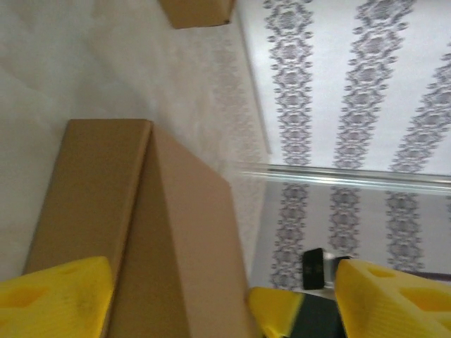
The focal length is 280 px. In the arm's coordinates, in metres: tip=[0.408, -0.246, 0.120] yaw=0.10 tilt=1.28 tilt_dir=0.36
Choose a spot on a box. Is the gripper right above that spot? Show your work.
Box: at (141, 232)
Going straight down, the gripper lands at: (7, 232)
Offset right in the picture: about 0.021 m
Offset up in the picture: about -0.001 m
Picture right, in the arm's axes = (cos(yaw), sin(yaw)) = (cos(0.10), sin(0.10)) = (0.995, 0.100)
Picture up, in the arm's axes = (-sin(yaw), cos(yaw)) = (-0.100, 0.995)
Move = offset right * picture right + offset up * picture up = 0.021 * (0.995, 0.100) + (-0.001) * (-0.100, 0.995) = (0.021, 0.001) m
Goal = tip + move = (0.408, -0.246) + (0.021, 0.001) = (0.429, -0.245) m
Length of the move = sqrt(0.021^2 + 0.001^2) = 0.021 m
Lined up (within 0.02 m)? 0.021 >= 0.02, so no
